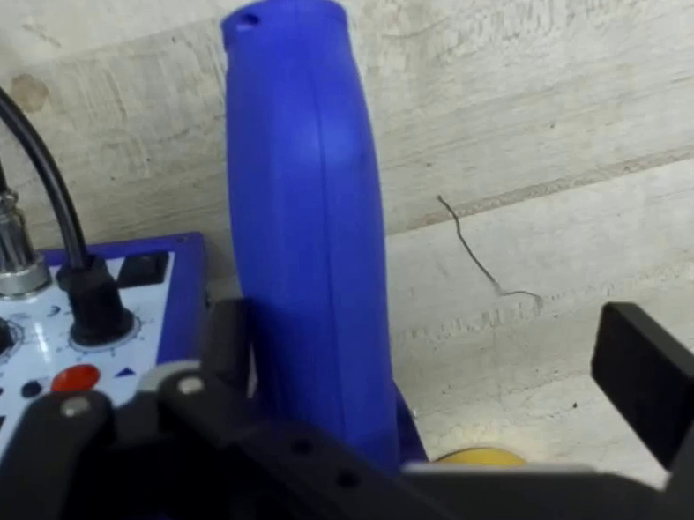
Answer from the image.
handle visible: yes
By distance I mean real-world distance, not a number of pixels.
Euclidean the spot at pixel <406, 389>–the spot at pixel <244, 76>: 7.2 inches
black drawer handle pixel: no black drawer handle visible
